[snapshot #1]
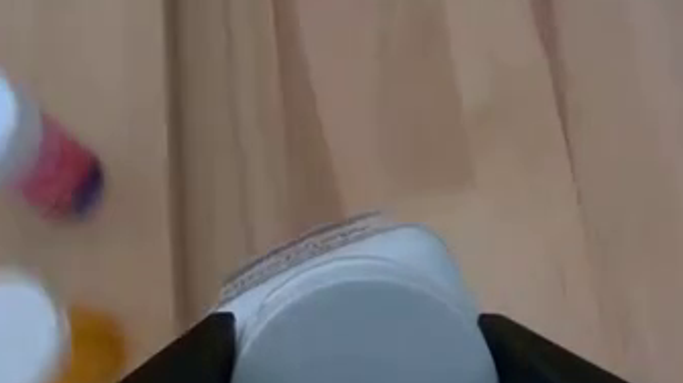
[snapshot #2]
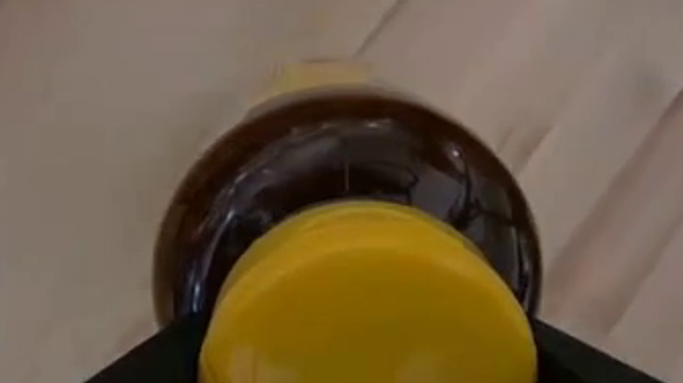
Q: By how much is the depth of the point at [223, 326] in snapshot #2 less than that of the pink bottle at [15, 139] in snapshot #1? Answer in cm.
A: 14.9 cm
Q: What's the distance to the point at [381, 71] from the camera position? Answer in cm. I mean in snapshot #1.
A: ~35.4 cm
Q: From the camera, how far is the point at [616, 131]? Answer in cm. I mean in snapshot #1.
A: ~33.2 cm
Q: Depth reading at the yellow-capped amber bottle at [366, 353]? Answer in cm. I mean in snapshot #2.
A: ~8.4 cm
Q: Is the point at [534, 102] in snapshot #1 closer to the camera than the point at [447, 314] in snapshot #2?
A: No
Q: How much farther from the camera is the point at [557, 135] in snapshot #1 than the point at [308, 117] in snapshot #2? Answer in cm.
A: 22.0 cm
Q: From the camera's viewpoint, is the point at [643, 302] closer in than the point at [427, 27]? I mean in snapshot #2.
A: No
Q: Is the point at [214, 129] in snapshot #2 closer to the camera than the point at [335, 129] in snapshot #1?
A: Yes
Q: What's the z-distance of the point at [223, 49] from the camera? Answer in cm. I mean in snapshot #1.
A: ~36.8 cm
